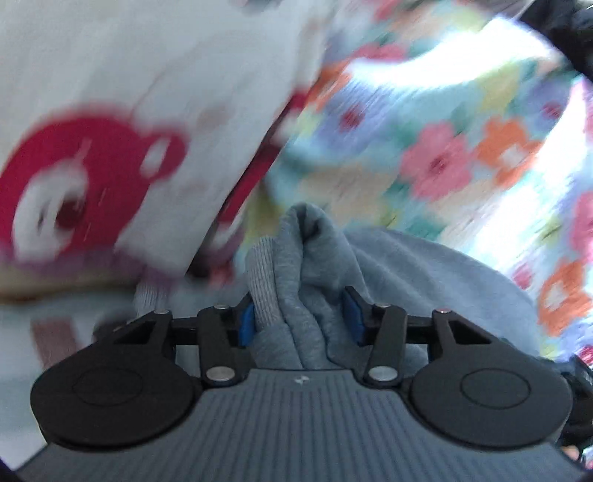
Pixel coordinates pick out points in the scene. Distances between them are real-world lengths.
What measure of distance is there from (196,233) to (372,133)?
326 mm

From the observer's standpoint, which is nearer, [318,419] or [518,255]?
[318,419]

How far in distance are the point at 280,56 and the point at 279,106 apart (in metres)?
0.072

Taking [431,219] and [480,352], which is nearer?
[480,352]

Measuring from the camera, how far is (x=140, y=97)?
0.641 feet

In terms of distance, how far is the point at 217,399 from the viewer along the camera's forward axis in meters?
0.054

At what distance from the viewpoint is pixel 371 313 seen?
10.3 cm

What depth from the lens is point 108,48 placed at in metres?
0.140

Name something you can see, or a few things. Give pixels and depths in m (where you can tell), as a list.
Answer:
- light blue-grey knit garment (297, 274)
- bright floral-patterned cover (445, 156): 0.443 m

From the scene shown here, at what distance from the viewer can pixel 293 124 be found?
0.387 meters

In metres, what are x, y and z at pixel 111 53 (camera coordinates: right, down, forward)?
(-0.148, -0.142, 0.145)

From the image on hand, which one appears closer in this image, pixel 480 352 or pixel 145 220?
pixel 480 352

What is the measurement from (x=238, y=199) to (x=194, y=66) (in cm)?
22.7

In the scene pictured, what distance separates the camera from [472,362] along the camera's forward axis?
5.8 centimetres

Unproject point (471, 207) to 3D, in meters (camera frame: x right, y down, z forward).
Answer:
(0.312, -0.046, 0.431)

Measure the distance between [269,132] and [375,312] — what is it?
0.317 metres

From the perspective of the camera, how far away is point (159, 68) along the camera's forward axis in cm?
19.0

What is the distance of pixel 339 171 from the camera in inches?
18.28
